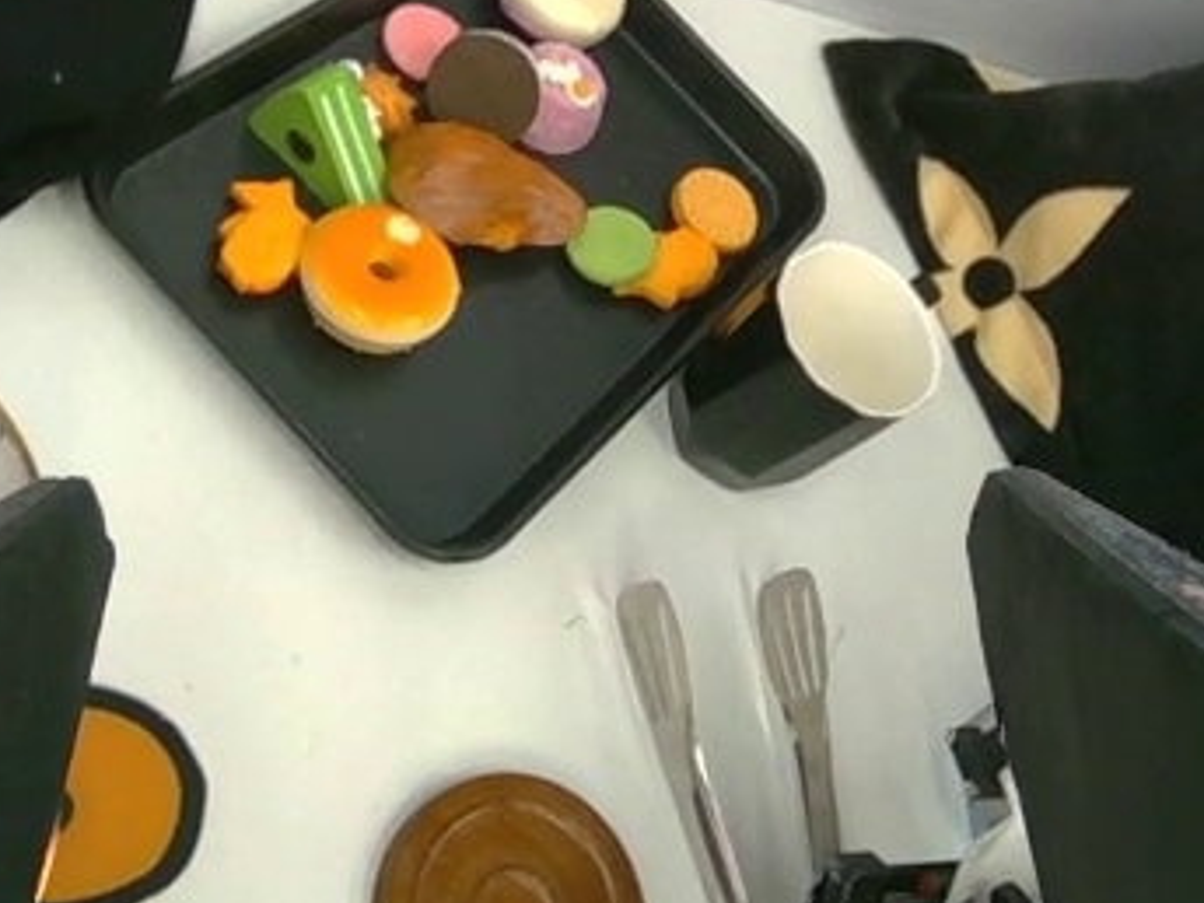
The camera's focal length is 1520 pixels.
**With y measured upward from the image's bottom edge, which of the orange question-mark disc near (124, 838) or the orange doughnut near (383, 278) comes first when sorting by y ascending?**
the orange question-mark disc

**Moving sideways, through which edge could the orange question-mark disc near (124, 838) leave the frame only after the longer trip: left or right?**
right

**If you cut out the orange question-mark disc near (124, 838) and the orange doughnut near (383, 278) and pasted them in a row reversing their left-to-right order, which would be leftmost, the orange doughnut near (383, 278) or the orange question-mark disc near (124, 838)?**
the orange doughnut

